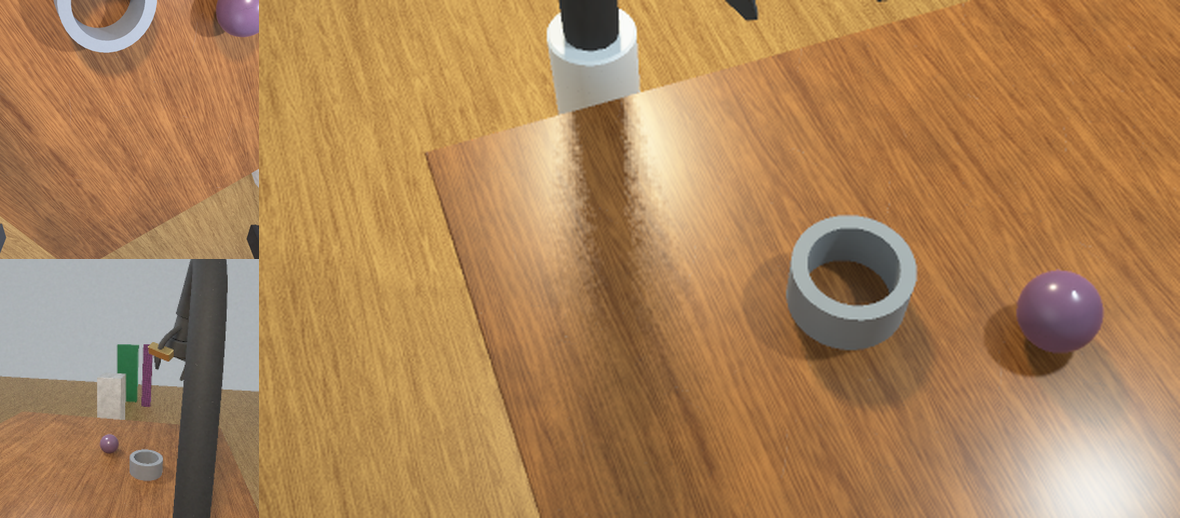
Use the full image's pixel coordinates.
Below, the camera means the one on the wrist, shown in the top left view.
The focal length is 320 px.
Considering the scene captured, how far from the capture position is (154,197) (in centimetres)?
56.8

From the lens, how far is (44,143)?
0.439 m

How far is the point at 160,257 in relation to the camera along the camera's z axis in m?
2.030

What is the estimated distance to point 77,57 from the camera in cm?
38.6

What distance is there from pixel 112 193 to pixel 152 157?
0.092 meters

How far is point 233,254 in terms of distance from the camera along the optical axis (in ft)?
7.473

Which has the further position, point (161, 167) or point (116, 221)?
point (116, 221)

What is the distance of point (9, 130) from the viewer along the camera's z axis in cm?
41.3

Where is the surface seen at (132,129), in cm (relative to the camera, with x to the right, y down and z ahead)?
(0.4, 0.0, 47.1)

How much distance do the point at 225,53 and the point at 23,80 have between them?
274 mm

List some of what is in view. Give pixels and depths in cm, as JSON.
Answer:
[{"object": "ball", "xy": [245, 15], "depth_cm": 35.2}]

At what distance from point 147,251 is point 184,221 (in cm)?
29.6

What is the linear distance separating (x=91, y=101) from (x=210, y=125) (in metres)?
0.202

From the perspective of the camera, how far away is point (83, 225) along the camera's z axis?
1.823 feet

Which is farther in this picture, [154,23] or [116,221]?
[116,221]

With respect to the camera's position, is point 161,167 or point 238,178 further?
point 238,178

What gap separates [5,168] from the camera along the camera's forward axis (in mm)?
444

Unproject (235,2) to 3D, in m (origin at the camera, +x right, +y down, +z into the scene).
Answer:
(0.116, -0.140, 0.352)
